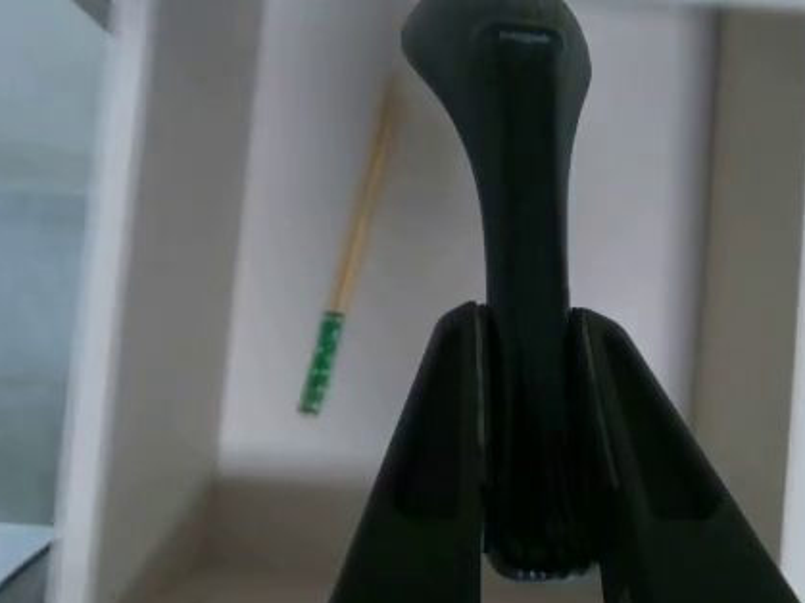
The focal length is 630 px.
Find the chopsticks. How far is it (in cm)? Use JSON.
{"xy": [350, 269], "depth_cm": 45.5}
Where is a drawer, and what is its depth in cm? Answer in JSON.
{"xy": [168, 289], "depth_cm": 35.0}
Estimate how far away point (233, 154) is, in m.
0.422
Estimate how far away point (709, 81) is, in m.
0.441
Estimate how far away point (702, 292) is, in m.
0.438
